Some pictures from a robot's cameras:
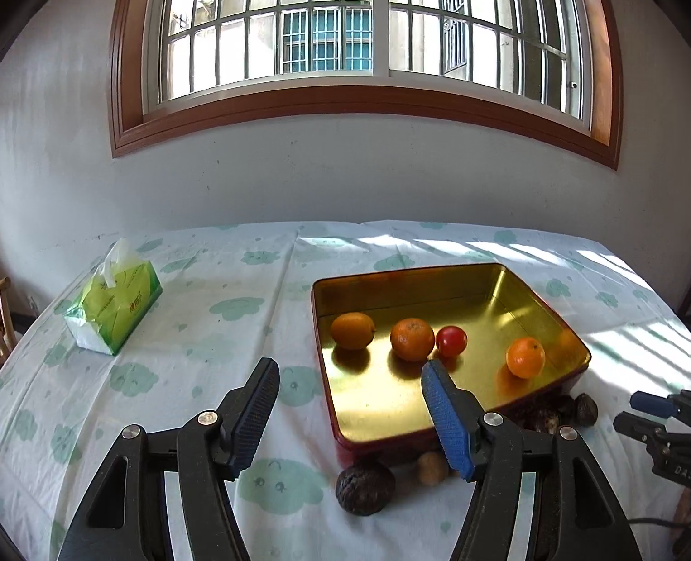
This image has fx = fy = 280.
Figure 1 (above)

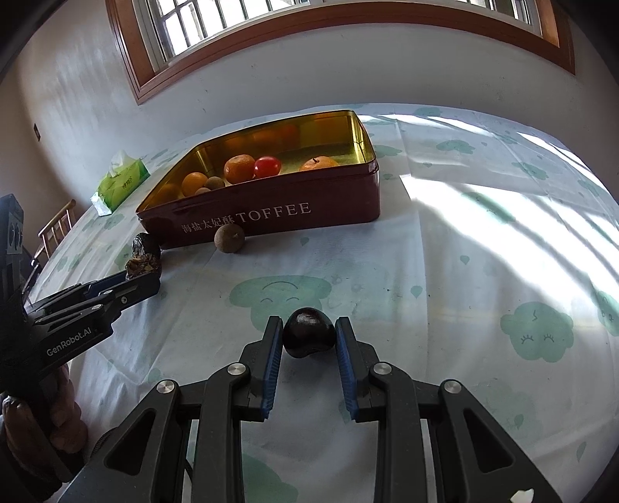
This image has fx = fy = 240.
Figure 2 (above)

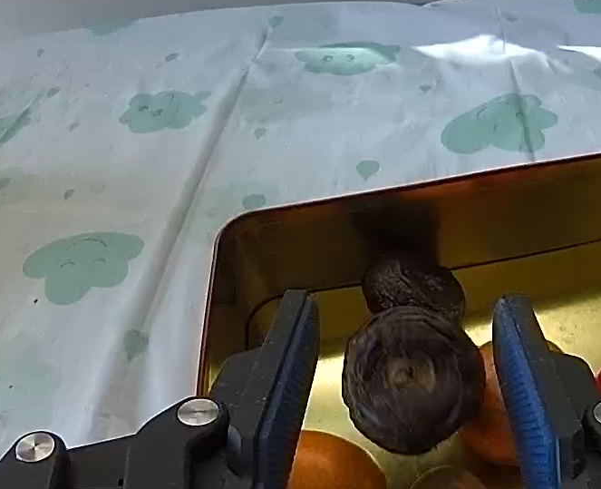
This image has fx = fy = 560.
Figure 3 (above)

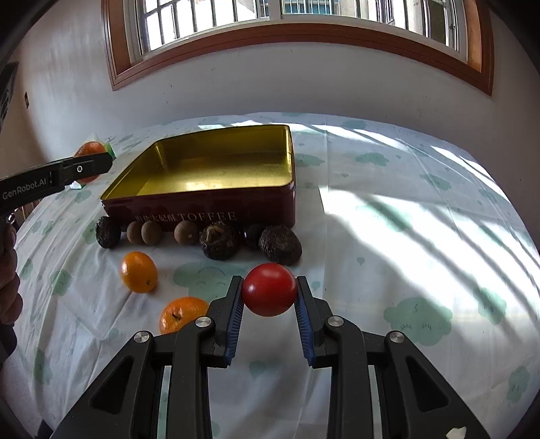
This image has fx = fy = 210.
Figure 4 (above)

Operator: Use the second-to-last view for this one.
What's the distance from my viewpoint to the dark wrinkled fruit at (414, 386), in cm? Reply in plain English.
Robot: About 10.7 cm.
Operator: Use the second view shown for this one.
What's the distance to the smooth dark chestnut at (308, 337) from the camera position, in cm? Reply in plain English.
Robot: 11.0 cm, roughly.
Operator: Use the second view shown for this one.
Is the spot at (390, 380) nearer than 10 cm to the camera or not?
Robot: Yes.
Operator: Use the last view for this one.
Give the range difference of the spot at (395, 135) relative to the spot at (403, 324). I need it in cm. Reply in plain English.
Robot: About 25.8 cm further away.
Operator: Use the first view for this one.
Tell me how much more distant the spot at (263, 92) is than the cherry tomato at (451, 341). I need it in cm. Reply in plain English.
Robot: 26.0 cm, approximately.
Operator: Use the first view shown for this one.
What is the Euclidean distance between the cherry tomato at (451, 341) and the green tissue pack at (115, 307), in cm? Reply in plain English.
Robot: Roughly 37.1 cm.
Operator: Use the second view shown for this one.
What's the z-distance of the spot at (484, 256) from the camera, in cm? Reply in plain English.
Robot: The depth is 13.8 cm.
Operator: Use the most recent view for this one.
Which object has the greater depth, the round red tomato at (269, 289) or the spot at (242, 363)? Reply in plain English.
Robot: The spot at (242, 363) is deeper.
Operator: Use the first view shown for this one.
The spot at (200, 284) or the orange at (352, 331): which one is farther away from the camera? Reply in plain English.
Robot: The spot at (200, 284) is further.
